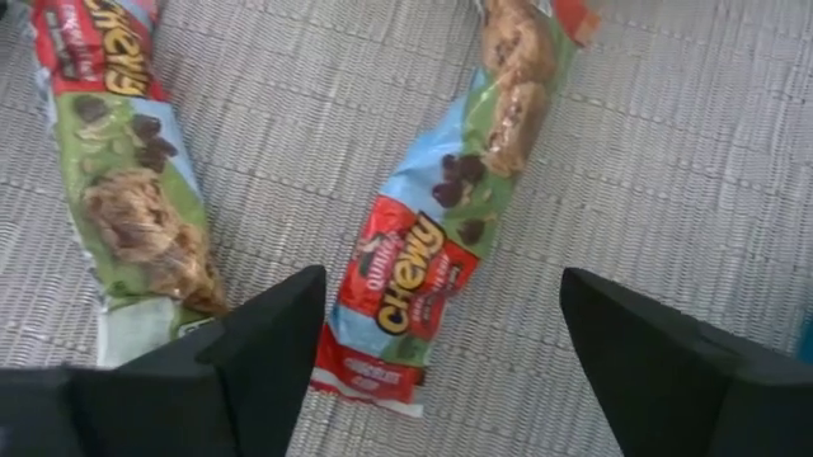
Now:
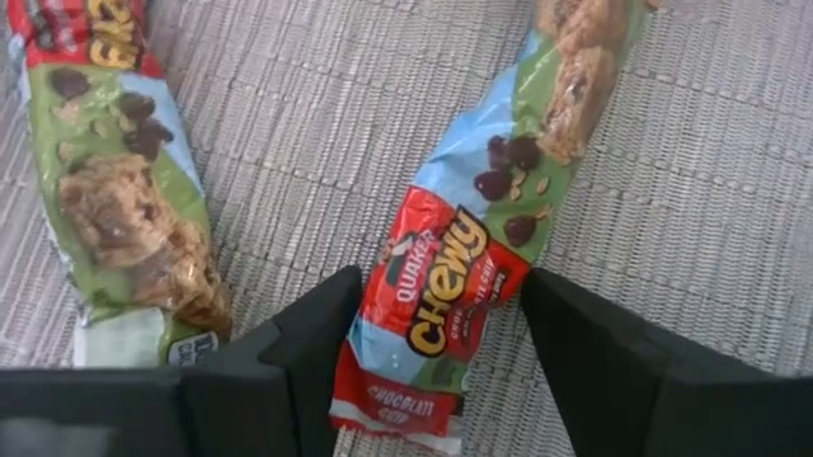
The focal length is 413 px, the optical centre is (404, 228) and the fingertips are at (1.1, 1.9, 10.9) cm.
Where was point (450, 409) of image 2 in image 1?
[414, 380]
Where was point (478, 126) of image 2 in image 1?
[433, 145]
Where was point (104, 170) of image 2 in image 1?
[120, 182]
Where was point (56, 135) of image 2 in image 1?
[80, 152]
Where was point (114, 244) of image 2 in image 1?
[130, 244]
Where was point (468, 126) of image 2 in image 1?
[425, 145]
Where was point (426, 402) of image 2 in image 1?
[393, 373]
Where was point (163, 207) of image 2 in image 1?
[170, 212]
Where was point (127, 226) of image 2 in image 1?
[141, 228]
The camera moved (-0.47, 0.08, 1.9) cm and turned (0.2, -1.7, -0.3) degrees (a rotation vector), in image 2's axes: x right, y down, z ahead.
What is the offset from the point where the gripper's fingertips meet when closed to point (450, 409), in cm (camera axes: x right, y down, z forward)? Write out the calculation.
Same point in image 1: (414, 380)
Lens distortion: small
Without the rotation = (414, 380) rotated by (-0.2, 1.7, 0.3) degrees = (425, 382)
Disparity in y = 382 - 409 = -27 px
Pixels from centre = 382 - 228 = 154 px
Depth = (focal length * move down - pixels from centre * move ahead) / disparity = (413 * 0.08 - 154 * 1.9) / (-27) = (33.04 - 292.6) / (-27) = -259.56 / (-27) = 9.6 cm
Right of the camera = (x - centre x) * depth / focal length = (450 - 404) * 9.6 / 413 = 1.1 cm
Down from the camera = (y - centre y) * depth / focal length = (409 - 228) * 9.6 / 413 = 4.2 cm
Offset = (right, down, depth) - fingertips = (1.1, 4.2, 9.6) - (1.1, 1.9, 10.9) = (0.0, 2.3, -1.3) cm
Would the fingertips close on that exact spot? no
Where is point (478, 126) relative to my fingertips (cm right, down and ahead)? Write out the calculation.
Same point in image 1: (433, 145)
Lens distortion: small
Without the rotation = (433, 145) rotated by (-0.2, 1.7, 0.3) degrees = (446, 146)
Disparity in x = 446 - 478 = -32 px
Pixels from centre = 446 - 404 = 42 px
Depth = (focal length * move right - pixels from centre * move ahead) / disparity = (413 * (-0.47) - 42 * 1.9) / (-32) = (-194.11 - 79.8) / (-32) = -273.91 / (-32) = 8.6 cm
Right of the camera = (x - centre x) * depth / focal length = (478 - 404) * 8.6 / 413 = 1.5 cm
Down from the camera = (y - centre y) * depth / focal length = (126 - 228) * 8.6 / 413 = -2.1 cm
Offset = (right, down, depth) - fingertips = (1.5, -2.1, 8.6) - (1.1, 1.9, 10.9) = (0.4, -4.0, -2.3) cm
Would the fingertips close on that exact spot? no
